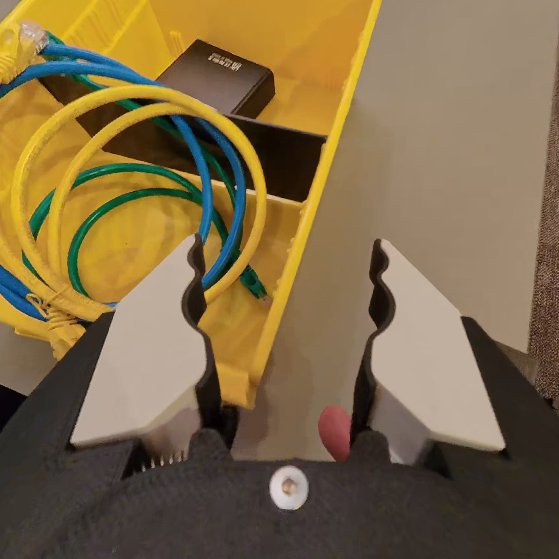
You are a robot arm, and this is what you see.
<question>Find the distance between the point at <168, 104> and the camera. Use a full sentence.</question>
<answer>From where the picture was taken, the point at <168, 104> is about 6.8 inches away.</answer>
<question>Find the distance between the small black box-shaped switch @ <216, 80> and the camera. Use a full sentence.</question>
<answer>From where the picture was taken, the small black box-shaped switch @ <216, 80> is about 10.4 inches away.</answer>
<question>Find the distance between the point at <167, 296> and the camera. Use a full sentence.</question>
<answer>From where the picture was taken, the point at <167, 296> is about 3.8 inches away.</answer>
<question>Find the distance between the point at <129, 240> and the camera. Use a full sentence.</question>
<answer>From where the picture was taken, the point at <129, 240> is about 9.8 inches away.</answer>
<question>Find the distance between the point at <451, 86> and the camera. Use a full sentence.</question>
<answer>From where the picture was taken, the point at <451, 86> is about 11.4 inches away.</answer>
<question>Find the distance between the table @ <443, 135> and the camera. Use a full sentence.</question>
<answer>From where the picture was taken, the table @ <443, 135> is about 10.7 inches away.</answer>
